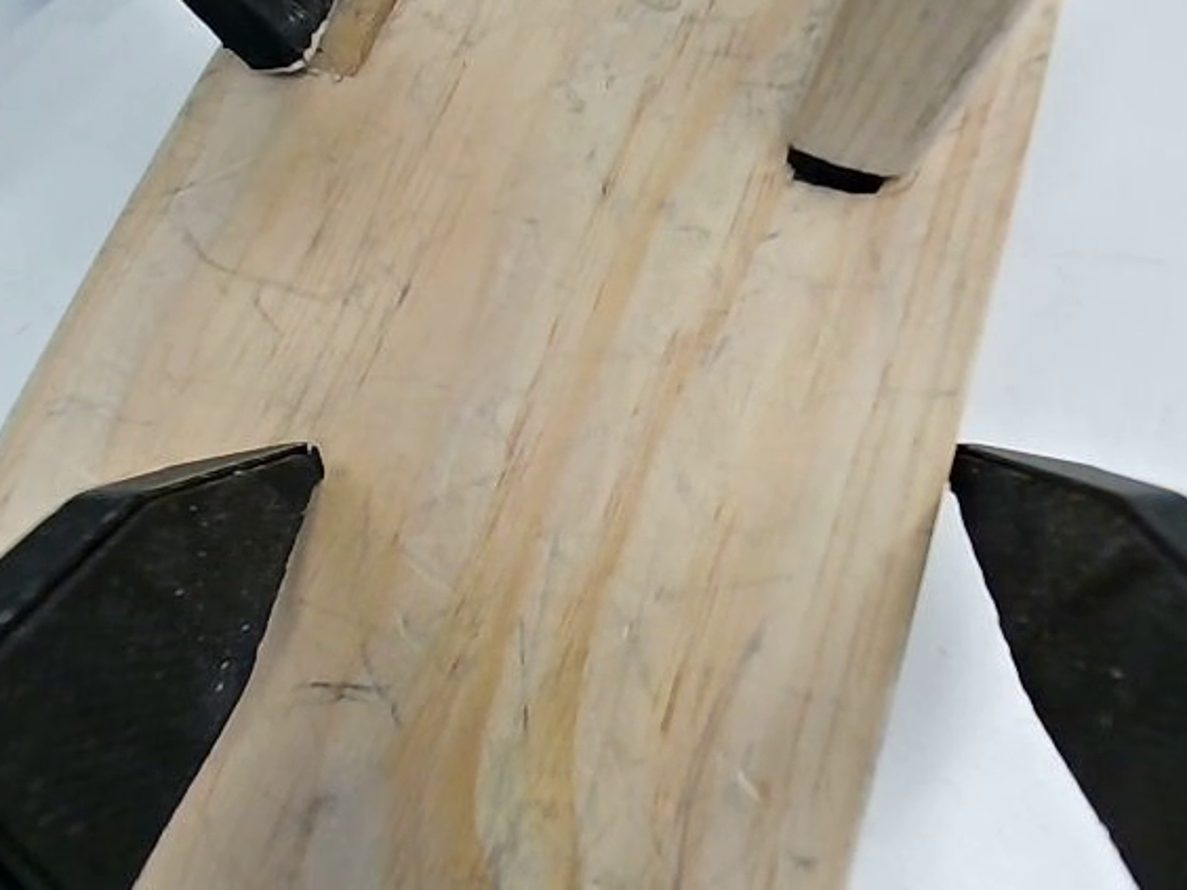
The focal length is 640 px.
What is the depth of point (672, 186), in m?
0.103
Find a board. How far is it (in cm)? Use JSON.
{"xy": [581, 447], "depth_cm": 9.4}
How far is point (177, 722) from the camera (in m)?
0.070
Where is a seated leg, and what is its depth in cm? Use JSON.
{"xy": [929, 7], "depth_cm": 8.1}
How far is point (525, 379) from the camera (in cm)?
9.8
